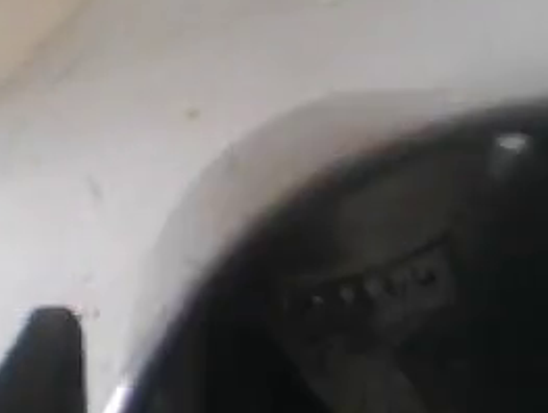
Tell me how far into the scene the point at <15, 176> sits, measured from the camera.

167 mm

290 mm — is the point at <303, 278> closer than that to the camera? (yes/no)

yes

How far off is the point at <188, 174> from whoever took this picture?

174 mm

